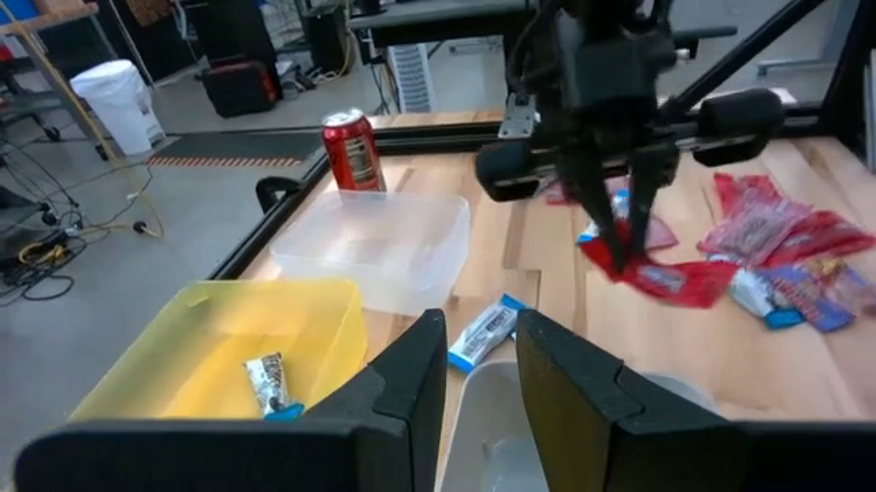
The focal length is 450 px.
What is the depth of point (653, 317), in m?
0.39
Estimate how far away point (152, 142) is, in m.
3.60
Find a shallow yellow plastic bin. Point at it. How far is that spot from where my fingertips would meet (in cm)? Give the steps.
Where the fingertips would meet: pixel (483, 327), depth ≈ 11.0 cm
Shallow yellow plastic bin: pixel (229, 321), depth ≈ 45.1 cm
Ahead = object depth − fingertip depth = 45.1 − 11.0 = 34.1 cm
Right of the fingertips ≈ -22.7 cm
Down from the fingertips ≈ 5.4 cm
Straight-line distance = √(ahead² + right² + down²) = √(34.1² + (-22.7)² + 5.4²) = 41.3 cm
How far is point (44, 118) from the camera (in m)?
4.09
